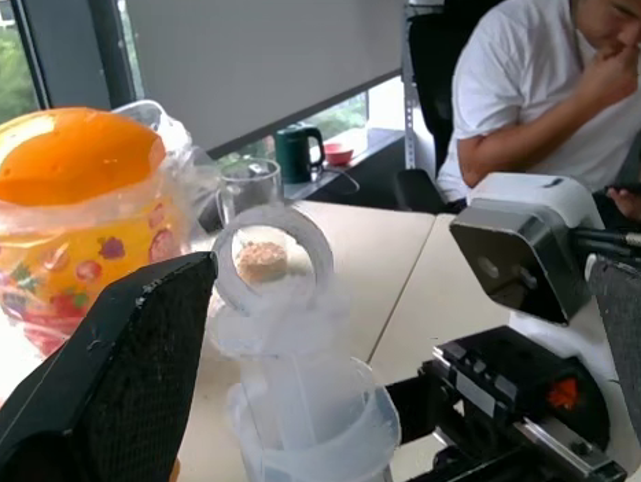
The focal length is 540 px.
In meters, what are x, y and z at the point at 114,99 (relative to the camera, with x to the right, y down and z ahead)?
(-0.369, -0.254, 0.984)

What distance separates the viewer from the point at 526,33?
95.0 cm

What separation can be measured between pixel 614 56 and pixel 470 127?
270 mm

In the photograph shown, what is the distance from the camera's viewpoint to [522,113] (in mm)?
995

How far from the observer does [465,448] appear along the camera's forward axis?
0.621ft

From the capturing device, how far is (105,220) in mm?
379

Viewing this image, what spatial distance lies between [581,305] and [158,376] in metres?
0.14

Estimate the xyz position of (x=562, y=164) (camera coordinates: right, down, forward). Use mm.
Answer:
(465, -147, 1012)

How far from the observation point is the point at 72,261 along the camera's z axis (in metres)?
0.38

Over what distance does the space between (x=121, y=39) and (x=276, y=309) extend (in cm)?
94.5

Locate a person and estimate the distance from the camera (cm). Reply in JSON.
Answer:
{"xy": [596, 52], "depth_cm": 92.4}

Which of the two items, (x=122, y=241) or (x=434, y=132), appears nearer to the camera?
(x=122, y=241)

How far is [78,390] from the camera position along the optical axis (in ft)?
0.21

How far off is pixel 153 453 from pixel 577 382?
0.477ft

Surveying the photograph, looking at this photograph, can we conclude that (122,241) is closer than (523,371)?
No

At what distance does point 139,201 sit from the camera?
39.6 cm

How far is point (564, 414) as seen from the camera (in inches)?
6.66

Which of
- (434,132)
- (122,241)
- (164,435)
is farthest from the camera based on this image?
(434,132)
